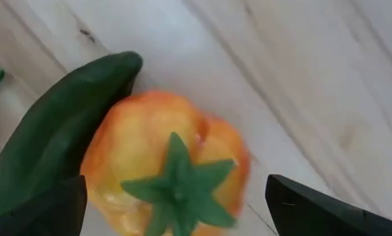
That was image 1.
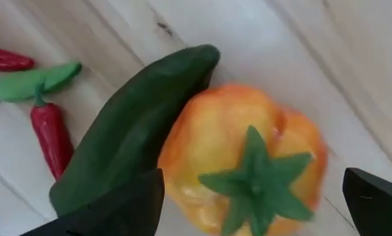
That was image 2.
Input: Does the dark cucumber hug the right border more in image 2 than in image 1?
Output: yes
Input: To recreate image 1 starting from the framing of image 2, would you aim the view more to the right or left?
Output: right
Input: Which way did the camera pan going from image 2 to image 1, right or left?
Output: right
